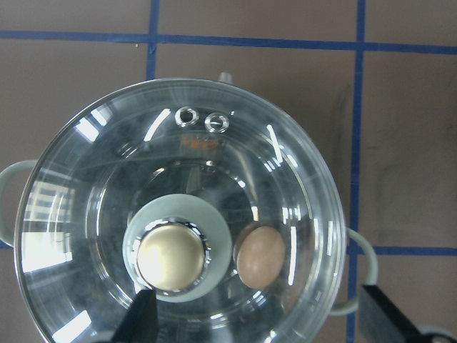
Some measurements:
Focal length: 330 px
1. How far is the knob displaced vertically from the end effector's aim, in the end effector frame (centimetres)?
Up: 0.9cm.
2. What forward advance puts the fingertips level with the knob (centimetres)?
2.3cm.
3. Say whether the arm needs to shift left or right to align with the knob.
Left.
